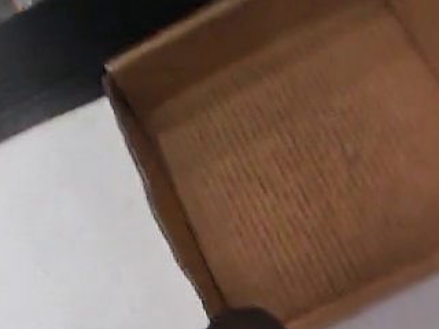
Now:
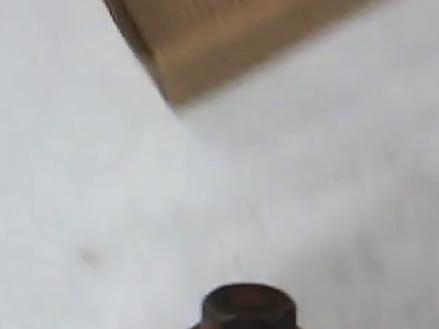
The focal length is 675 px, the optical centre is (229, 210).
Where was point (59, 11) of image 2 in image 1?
[162, 322]
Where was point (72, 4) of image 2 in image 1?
[172, 318]
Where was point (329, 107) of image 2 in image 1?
out of view
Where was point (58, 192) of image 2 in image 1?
out of view
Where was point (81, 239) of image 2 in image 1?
out of view
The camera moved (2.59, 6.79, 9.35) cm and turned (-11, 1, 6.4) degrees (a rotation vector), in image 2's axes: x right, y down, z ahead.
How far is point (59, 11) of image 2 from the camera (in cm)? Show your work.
Same point in image 1: (162, 322)
Lens distortion: small
Without the rotation = (162, 322) rotated by (11, -1, -6.4) degrees = (157, 199)
Parallax in y = 199 − 11 = 188 px
Pixels from centre = 199 − 210 = -11 px
Depth = (focal length × move down − pixels from centre × move ahead) / parallax = (675 × 6.79 − (-11) × 9.35) / 188 = (4583.25 − (-102.85)) / 188 = 4686.1 / 188 = 24.9 cm
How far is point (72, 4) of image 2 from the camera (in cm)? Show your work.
Same point in image 1: (172, 318)
Lens distortion: small
Without the rotation = (172, 318) rotated by (11, -1, -6.4) degrees = (166, 194)
Parallax in y = 194 − 4 = 190 px
Pixels from centre = 194 − 210 = -16 px
Depth = (focal length × move down − pixels from centre × move ahead) / parallax = (675 × 6.79 − (-16) × 9.35) / 190 = (4583.25 − (-149.6)) / 190 = 4732.85 / 190 = 24.9 cm
